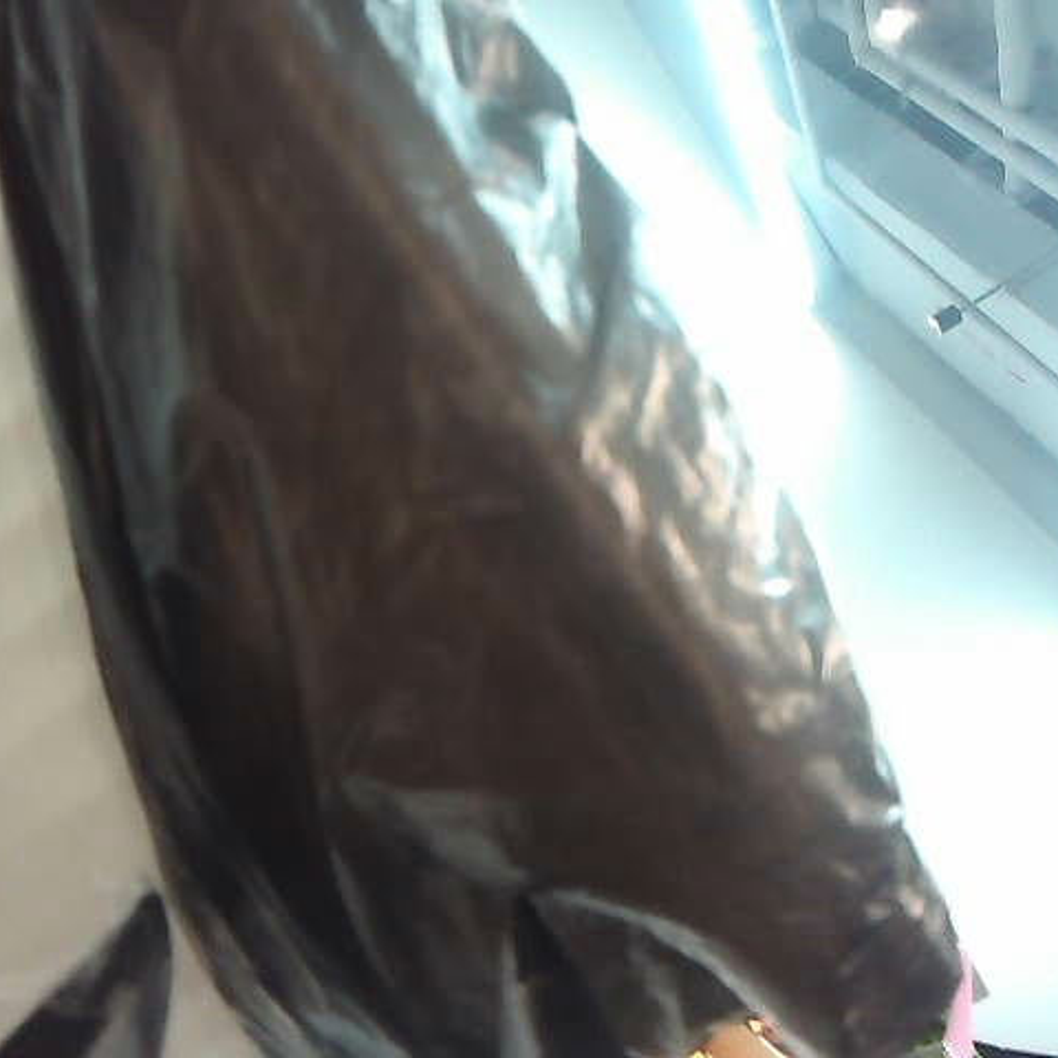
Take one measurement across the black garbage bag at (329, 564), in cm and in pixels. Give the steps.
Actual size ≈ 6.6 cm
Edges: (94, 641), (736, 432)
Apparent size = √((736 − 94)² + (641 − 432)²) = 675 px
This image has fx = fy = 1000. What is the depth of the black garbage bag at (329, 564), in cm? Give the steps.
Distance from the camera = focal length × actual size ÷ apparent size = 1000 × 6.6 ÷ 675 = 9.8 cm
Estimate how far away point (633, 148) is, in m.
5.904
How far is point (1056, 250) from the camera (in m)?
4.622
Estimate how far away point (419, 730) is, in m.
0.092
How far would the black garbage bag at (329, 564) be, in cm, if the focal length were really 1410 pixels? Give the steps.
Distance from the camera = focal length × actual size ÷ apparent size = 1410 × 6.6 ÷ 675 = 13.8 cm
